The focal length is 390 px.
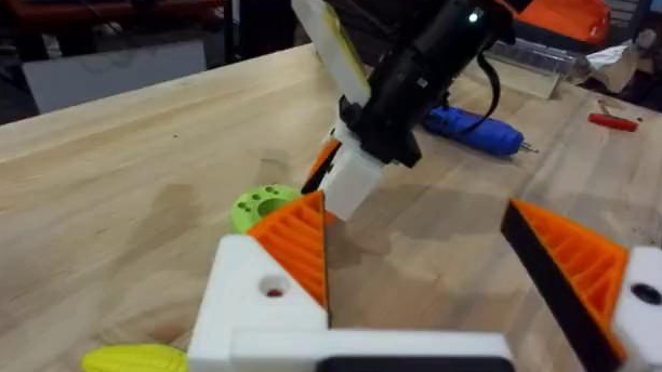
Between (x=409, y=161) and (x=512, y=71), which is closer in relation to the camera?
(x=409, y=161)

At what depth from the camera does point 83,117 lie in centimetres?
53.6

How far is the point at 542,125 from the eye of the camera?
2.256 ft

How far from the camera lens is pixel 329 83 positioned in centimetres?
72.2

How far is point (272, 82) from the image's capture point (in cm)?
69.7

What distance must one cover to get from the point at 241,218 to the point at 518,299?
275 mm

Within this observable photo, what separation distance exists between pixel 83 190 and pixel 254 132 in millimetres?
224

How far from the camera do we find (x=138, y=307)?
12.44 inches

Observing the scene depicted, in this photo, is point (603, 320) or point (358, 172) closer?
point (603, 320)

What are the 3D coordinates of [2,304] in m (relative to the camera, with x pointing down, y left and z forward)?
(0.093, 0.258, 0.303)

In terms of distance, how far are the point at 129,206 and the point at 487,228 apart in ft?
1.283

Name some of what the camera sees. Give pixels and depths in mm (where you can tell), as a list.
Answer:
- vegetable [137, 364]: 251 mm
- ring [260, 204]

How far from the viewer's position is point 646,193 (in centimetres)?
55.3

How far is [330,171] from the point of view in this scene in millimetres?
335

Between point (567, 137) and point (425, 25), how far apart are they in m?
0.490

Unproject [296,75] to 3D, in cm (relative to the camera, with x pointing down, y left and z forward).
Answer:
(-20.7, 6.4, 73.7)

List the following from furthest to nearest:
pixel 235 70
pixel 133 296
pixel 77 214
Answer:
1. pixel 235 70
2. pixel 77 214
3. pixel 133 296

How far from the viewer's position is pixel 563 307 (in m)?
0.132
